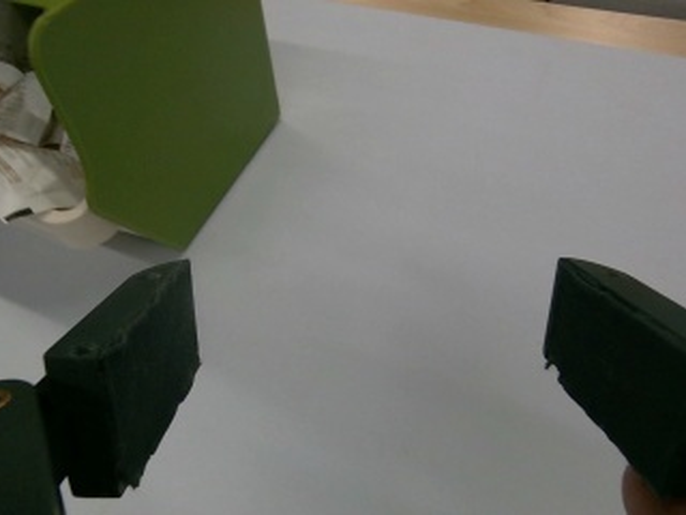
**How far away from the viewer does the box at (161, 106) sit (m)? Just the number.**
0.197

**Estimate depth: point (526, 59). Give it in m. Just the number.**
0.336

**Point (202, 337) is how far from the camera (m)? Just the number.**
0.217

**Point (474, 374) from the box at (161, 106), distance (m)? Just the number.**
0.177

**What depth does the camera see point (635, 425) at (m)? Just the number.**
0.073

**Between point (479, 52) and point (474, 374), what's closest to the camera?**
point (474, 374)

**I need the actual distance from point (479, 52) to point (202, 337), not the on-screen one. Give it in m. Just the number.**
0.281

